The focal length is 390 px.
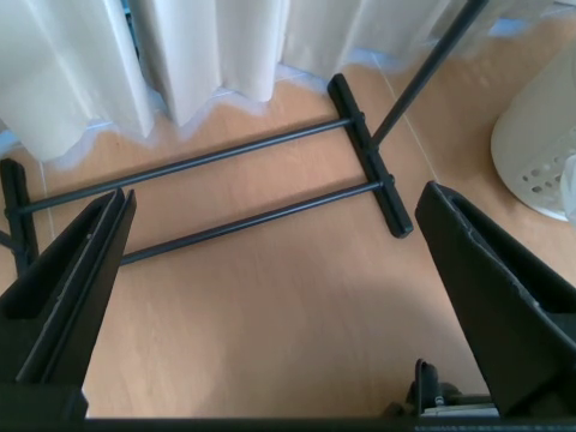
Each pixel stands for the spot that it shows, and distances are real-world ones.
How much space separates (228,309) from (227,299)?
0.74 inches

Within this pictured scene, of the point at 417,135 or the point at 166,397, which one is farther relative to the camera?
the point at 417,135

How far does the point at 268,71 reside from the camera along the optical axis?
786 mm

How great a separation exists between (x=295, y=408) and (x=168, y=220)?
0.438 m

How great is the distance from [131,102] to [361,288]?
57.8cm

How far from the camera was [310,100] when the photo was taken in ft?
3.106

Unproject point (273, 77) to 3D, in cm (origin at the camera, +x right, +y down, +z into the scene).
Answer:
(-3.3, -29.0, 81.6)

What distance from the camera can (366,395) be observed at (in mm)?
743

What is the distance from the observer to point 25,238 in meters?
0.714

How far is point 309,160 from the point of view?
890mm

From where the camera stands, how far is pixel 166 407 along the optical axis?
2.230ft

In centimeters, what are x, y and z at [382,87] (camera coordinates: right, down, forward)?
(22.8, -31.7, 98.6)

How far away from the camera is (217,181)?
841 millimetres

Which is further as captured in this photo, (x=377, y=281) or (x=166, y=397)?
(x=377, y=281)

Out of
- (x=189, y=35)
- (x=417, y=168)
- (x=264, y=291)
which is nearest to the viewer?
(x=189, y=35)

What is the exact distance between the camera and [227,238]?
80.4 centimetres

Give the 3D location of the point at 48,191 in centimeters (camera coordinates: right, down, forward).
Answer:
(-50.6, -5.3, 77.8)

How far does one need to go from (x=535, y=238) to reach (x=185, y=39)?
2.722ft

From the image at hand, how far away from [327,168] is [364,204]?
4.48 inches

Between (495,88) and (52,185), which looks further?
(495,88)

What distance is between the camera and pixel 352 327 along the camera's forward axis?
78.2 centimetres

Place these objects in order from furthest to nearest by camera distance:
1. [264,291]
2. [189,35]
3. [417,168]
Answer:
[417,168], [264,291], [189,35]

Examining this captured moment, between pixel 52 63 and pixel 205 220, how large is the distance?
0.398 metres
